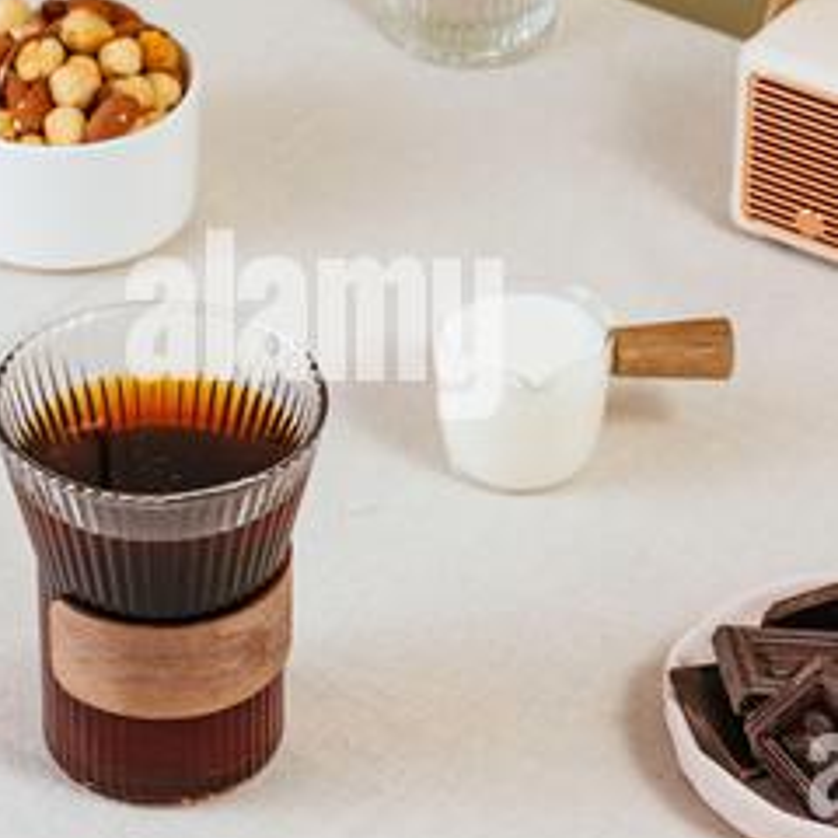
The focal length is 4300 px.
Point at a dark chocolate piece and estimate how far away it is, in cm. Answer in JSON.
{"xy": [714, 721], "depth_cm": 118.3}
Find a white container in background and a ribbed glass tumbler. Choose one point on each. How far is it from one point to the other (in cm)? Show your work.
White container in background: at (64, 190), depth ≈ 136.3 cm
Ribbed glass tumbler: at (158, 528), depth ≈ 112.2 cm
Gap across the image ≈ 10.6 cm
Depth gap = 136.3 - 112.2 = 24.1 cm
Distance = sqrt(gap across the image^2 + depth gap^2) = sqrt(10.6^2 + 24.1^2) = 26.3 cm
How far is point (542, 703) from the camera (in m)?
1.212
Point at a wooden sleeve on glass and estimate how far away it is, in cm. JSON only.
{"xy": [172, 658], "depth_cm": 114.3}
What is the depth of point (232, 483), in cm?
112.4
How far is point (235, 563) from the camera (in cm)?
114.2
